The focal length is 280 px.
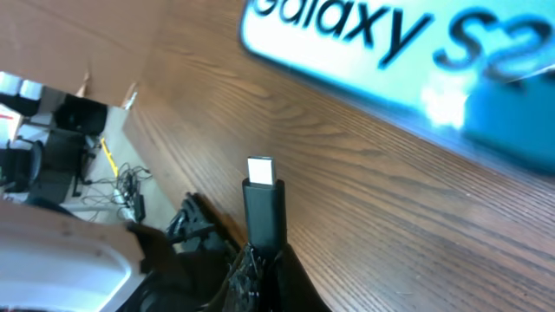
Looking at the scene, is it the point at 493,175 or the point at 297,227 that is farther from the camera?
the point at 297,227

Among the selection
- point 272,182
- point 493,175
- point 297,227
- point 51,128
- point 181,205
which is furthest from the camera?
point 51,128

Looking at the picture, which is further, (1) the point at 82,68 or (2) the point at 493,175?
(1) the point at 82,68

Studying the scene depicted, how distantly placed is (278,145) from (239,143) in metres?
0.078

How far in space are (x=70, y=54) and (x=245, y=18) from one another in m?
0.424

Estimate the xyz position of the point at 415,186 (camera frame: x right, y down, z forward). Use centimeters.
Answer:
(13.0, 3.0, 25.9)

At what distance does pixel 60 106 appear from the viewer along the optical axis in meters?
3.210

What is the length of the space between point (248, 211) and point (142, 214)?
110.80 inches

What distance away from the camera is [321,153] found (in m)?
0.332

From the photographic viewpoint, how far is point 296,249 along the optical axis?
333 mm

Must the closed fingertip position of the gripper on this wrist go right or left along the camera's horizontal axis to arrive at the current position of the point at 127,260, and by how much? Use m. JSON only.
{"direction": "left", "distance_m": 0.119}

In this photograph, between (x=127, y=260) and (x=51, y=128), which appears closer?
(x=127, y=260)

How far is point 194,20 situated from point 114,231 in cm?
49.7

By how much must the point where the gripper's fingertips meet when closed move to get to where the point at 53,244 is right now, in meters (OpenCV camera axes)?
(-0.149, 0.026, 0.092)

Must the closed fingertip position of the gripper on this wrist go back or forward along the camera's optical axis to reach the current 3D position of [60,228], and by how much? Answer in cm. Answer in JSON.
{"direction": "forward", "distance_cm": 10.2}

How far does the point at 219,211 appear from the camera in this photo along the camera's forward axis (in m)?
0.434

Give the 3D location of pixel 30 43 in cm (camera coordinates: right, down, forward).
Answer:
(-49.5, -22.5, 56.5)

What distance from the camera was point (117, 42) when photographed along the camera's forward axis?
0.656 metres

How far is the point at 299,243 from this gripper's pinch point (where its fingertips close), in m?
0.247

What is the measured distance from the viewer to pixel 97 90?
682mm

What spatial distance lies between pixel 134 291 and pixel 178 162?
324mm

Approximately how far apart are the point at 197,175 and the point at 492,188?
408 mm

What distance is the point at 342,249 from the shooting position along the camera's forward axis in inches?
11.61

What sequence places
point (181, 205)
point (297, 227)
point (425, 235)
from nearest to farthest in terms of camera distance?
1. point (425, 235)
2. point (297, 227)
3. point (181, 205)

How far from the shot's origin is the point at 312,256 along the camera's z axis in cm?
31.6

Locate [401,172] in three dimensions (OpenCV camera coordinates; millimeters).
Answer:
(121, 17, 270)

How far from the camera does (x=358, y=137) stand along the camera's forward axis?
0.305 metres
